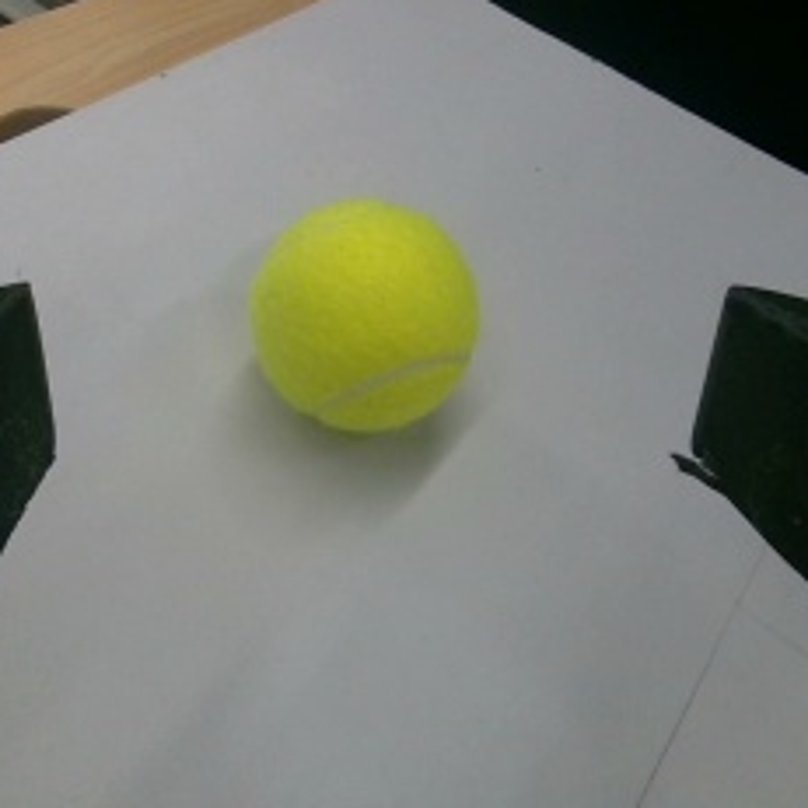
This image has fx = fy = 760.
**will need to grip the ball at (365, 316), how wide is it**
My estimate is 6.2 centimetres.

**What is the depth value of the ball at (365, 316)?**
I'd say 19.2 centimetres.

